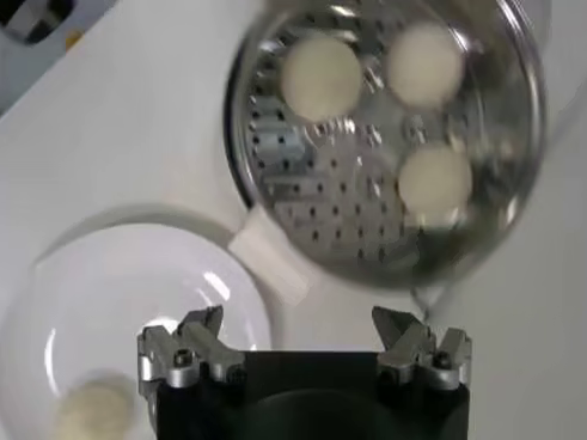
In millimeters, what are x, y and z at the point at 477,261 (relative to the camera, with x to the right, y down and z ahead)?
(163, 37, 353)

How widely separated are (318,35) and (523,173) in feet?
0.762

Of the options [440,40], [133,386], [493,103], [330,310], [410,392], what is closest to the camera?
[410,392]

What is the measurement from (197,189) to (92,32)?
0.722 feet

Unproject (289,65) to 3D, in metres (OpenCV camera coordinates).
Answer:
(-0.004, -0.138, 0.349)

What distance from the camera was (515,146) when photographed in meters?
0.388

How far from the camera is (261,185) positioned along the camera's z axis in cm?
36.4

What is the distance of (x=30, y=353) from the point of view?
43.3 cm

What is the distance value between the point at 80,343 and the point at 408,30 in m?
0.499

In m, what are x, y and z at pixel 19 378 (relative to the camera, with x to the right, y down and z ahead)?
(-0.311, 0.179, 0.428)

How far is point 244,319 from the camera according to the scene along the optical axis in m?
0.504

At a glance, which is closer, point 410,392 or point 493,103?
point 410,392

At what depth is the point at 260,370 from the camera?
0.506 feet

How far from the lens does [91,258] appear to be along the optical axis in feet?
1.455

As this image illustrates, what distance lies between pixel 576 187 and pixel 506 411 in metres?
0.328

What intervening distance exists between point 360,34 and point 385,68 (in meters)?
0.042

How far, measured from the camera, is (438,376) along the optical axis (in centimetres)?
14.7

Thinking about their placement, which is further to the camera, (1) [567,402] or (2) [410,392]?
(1) [567,402]

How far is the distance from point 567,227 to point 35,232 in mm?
670

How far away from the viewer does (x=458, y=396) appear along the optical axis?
0.472 feet

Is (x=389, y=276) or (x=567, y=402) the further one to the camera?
(x=567, y=402)

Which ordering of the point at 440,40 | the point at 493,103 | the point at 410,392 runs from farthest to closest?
the point at 493,103
the point at 440,40
the point at 410,392

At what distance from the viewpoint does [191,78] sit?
489 millimetres
